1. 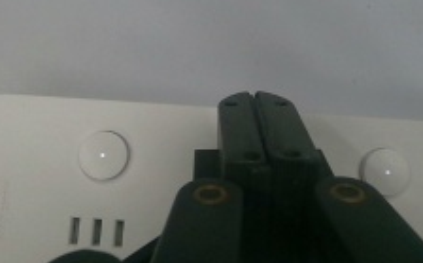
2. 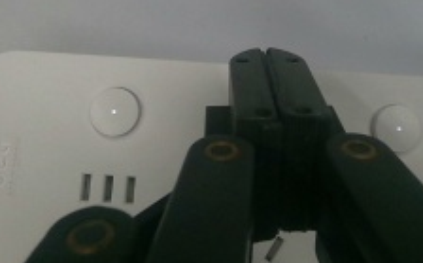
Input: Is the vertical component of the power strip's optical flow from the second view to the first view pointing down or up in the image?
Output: Down.
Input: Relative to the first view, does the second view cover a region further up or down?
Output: Down.
